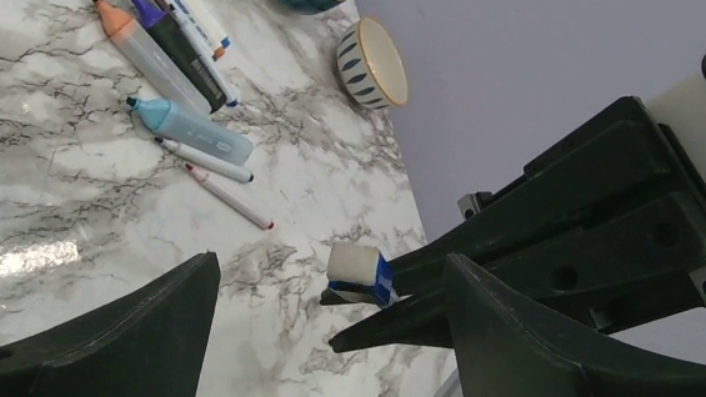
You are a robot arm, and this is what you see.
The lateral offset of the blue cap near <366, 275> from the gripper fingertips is 1 cm right.
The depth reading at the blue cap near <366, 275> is 15 cm.
